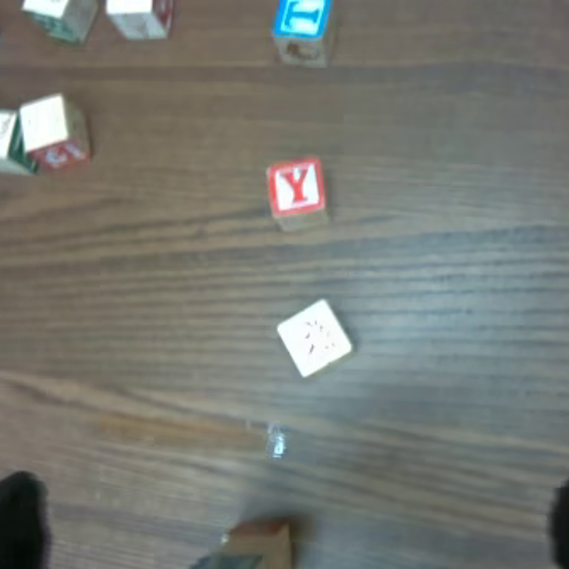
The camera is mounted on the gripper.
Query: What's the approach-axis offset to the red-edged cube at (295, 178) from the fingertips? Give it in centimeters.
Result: 23.3 centimeters
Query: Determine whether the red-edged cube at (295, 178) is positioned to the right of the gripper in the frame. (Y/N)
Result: N
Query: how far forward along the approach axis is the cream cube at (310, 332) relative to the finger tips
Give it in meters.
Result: 0.186 meters
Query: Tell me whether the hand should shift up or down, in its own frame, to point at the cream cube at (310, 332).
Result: down
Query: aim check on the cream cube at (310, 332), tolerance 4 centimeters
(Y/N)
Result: N
